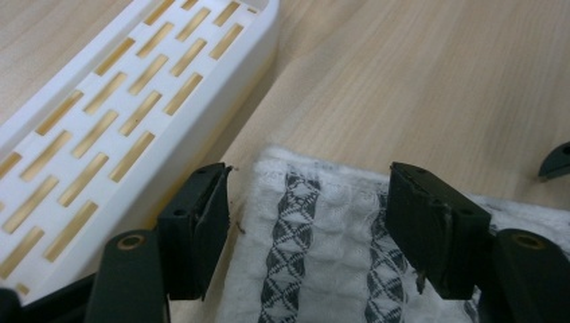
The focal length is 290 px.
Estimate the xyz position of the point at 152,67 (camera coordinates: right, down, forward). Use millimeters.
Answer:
(-56, -39, 122)

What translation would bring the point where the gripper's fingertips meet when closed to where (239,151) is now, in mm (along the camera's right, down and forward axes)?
(-29, -12, 10)

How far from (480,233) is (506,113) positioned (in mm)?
101

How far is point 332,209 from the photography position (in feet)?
0.361

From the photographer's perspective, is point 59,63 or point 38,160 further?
point 59,63

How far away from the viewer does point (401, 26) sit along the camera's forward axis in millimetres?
151

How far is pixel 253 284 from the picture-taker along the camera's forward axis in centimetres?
9.9

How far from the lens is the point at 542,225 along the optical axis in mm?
116

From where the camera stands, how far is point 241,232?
10.9 centimetres

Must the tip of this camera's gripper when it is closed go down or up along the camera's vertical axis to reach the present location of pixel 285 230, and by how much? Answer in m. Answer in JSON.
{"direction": "down", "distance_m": 0.018}

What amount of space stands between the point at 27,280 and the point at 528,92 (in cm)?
21.7

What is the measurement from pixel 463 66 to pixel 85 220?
0.176 m

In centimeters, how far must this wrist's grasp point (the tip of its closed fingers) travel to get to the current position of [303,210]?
1.2

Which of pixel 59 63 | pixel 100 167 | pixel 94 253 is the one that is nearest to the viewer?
pixel 94 253

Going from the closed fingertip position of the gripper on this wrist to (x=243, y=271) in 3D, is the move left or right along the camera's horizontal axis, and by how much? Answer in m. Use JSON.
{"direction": "left", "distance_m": 0.024}

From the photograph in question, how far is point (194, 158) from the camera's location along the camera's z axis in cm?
11.4

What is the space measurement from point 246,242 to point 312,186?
0.106ft

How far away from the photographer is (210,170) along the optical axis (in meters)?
0.099

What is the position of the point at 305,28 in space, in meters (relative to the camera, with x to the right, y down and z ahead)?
(0.011, -0.067, 0.148)

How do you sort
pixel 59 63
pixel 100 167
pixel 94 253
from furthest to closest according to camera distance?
pixel 59 63
pixel 100 167
pixel 94 253

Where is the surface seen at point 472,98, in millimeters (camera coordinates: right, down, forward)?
(89, -30, 137)

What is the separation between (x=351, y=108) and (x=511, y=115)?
0.075m

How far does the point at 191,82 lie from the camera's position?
0.120 m

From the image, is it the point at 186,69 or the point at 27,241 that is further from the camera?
the point at 186,69

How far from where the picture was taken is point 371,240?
10.7cm

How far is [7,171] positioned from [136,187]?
5.3cm

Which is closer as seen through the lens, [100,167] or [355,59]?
[100,167]
